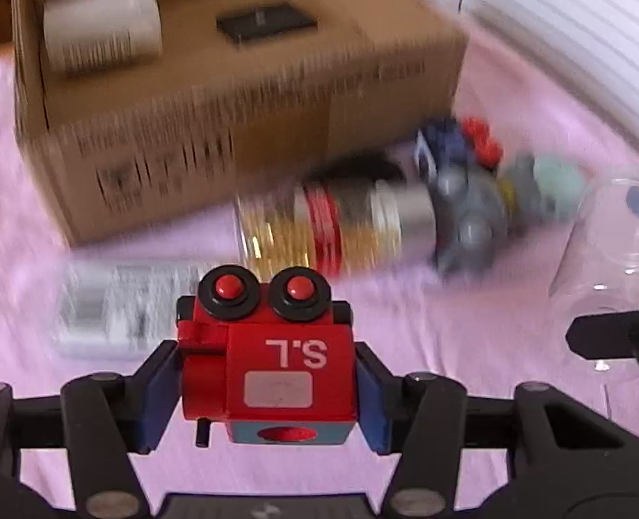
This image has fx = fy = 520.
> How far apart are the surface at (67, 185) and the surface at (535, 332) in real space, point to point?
23.9 centimetres
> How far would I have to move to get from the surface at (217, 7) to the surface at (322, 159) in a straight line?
21.2 centimetres
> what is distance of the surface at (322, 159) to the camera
29.1 centimetres
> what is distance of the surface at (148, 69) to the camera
33.1 centimetres
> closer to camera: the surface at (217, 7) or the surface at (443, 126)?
the surface at (443, 126)
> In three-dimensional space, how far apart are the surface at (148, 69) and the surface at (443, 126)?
20.4 centimetres
